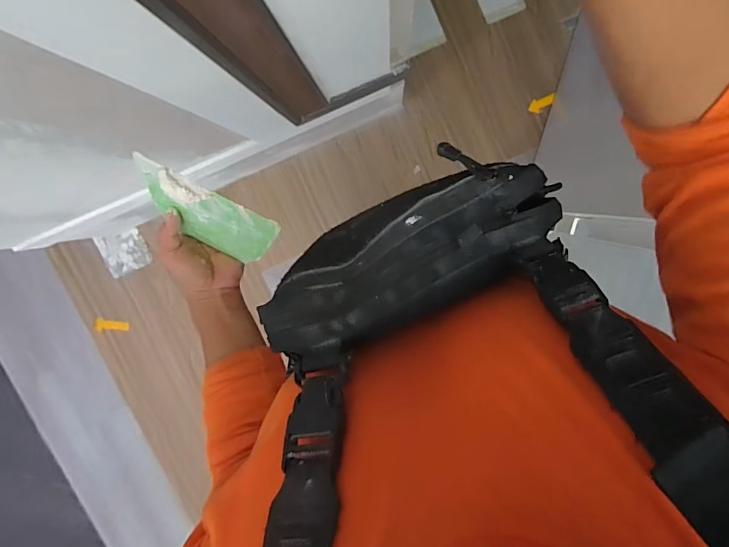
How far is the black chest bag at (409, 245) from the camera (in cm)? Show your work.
Edge pixels: (284, 356), (535, 164)
Real span ≈ 23.2 cm
Apparent span = √((535 − 284)² + (356 − 164)²) = 316 px
Focal length ≈ 420 px
Distance = focal length × real span / apparent span = 420 × 23.2 / 316 = 30.8 cm
